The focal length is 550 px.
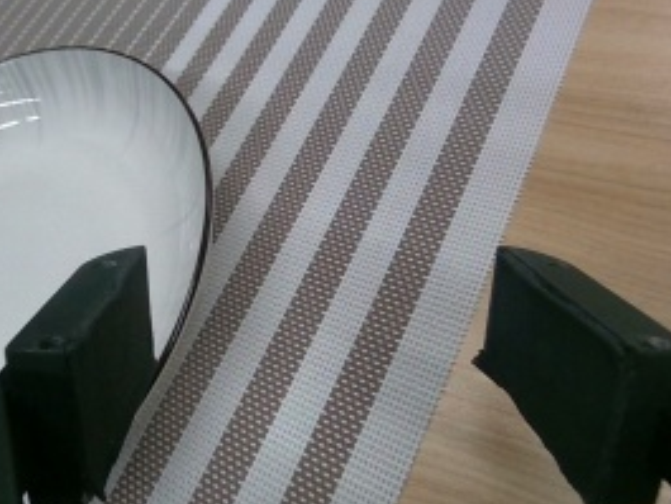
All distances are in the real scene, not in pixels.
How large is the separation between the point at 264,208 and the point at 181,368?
0.188 ft

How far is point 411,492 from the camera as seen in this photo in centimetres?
13.3

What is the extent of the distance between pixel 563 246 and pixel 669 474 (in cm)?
8.8

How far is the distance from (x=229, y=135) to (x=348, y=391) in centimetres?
10.4

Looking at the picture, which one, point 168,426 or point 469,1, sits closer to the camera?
point 168,426

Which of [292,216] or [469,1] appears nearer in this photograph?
[292,216]

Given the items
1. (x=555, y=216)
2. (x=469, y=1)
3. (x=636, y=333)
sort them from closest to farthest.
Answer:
(x=636, y=333), (x=555, y=216), (x=469, y=1)

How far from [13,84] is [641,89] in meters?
0.22

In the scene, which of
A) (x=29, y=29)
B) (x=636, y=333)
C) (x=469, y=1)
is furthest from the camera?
(x=29, y=29)

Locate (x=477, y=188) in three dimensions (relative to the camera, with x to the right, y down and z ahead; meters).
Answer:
(0.041, -0.019, 0.167)

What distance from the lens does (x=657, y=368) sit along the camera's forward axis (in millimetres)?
70

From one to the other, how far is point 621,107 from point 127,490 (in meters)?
0.18

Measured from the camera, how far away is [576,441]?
8.0 cm

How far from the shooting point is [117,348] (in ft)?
0.26

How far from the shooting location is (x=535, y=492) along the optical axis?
0.422 feet

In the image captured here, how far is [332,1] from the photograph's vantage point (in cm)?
21.9

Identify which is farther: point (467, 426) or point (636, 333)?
point (467, 426)

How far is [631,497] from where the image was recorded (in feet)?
0.25

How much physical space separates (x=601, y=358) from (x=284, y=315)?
100mm

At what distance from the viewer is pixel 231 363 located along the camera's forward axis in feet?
0.52

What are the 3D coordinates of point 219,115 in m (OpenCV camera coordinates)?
(-0.044, -0.052, 0.204)

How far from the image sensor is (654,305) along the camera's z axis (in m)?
0.14

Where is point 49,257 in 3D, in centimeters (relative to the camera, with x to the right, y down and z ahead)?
(-10.5, 0.2, 19.1)
